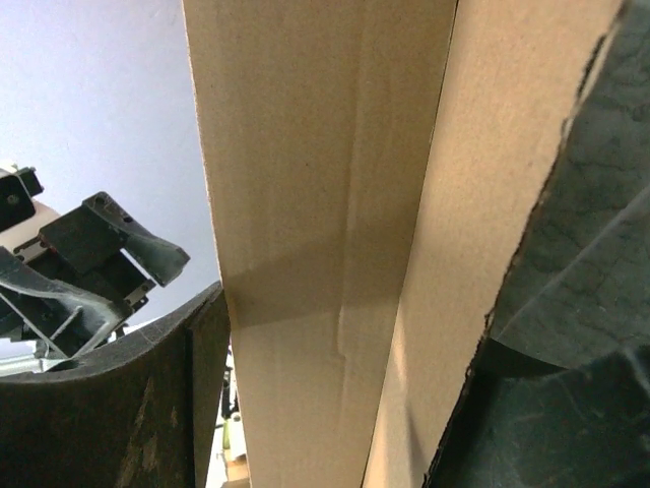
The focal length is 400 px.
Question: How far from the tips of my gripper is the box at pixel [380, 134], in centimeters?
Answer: 6.8

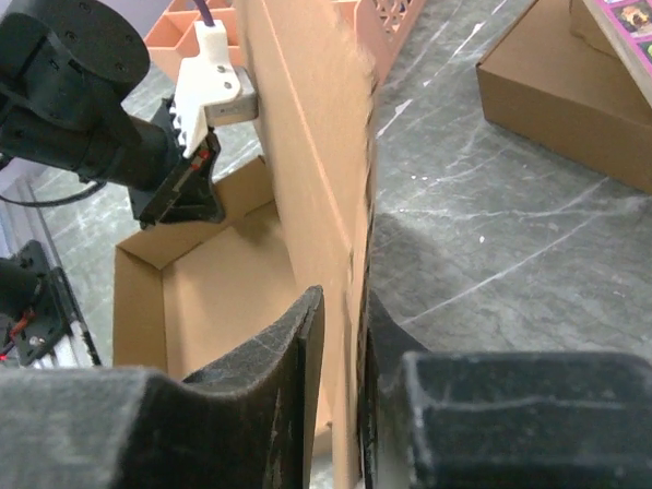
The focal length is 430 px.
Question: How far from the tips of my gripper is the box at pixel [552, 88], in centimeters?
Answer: 25.1

